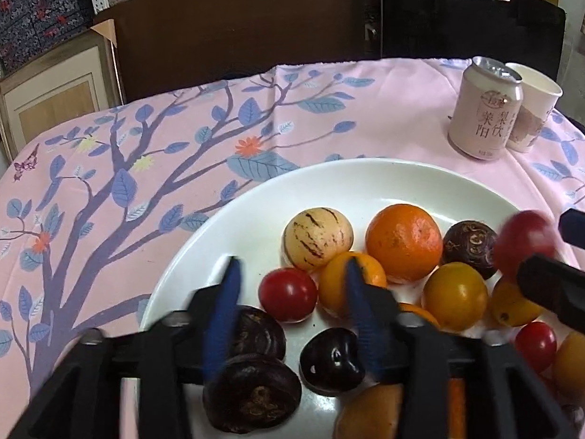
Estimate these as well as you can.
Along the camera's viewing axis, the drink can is 20 centimetres out.
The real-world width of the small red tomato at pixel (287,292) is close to 3 centimetres.
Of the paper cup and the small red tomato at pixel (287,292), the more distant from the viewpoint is the paper cup.
